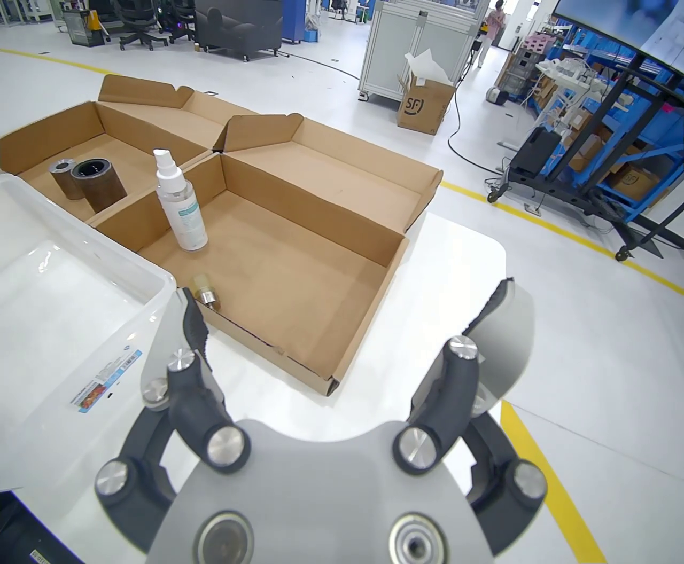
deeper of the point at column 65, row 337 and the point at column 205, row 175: The point at column 205, row 175.
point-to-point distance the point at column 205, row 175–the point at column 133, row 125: 21 cm.
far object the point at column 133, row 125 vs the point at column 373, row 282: The point at column 133, row 125.
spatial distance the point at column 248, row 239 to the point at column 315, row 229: 11 cm.
